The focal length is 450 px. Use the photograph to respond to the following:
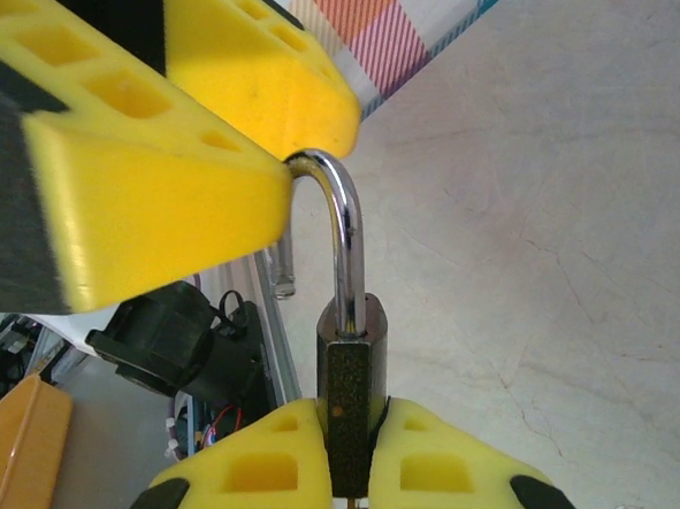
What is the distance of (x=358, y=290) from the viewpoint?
0.243 feet

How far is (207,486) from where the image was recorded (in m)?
0.062

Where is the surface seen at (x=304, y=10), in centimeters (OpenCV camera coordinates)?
(-4.5, -30.6, 56.7)

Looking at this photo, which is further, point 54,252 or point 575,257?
point 575,257

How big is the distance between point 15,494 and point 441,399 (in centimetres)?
51.6

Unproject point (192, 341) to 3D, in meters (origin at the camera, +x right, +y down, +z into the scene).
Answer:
(-0.121, 0.072, 0.371)

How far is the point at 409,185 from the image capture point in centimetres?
47.2

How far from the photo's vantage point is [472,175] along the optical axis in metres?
0.422

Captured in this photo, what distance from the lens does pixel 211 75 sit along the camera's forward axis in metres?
0.121

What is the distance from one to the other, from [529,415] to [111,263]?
0.883 ft

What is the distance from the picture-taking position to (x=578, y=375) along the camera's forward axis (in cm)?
26.7

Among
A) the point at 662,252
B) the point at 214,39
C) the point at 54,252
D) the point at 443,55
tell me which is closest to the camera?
the point at 54,252

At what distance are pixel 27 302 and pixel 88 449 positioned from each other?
24.15 inches

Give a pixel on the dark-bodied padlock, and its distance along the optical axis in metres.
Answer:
(349, 408), 0.072 metres

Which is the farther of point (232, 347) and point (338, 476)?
point (232, 347)

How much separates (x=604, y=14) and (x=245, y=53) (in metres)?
0.463

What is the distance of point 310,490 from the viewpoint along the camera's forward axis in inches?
2.41

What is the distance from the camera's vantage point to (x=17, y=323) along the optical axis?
3.512 ft
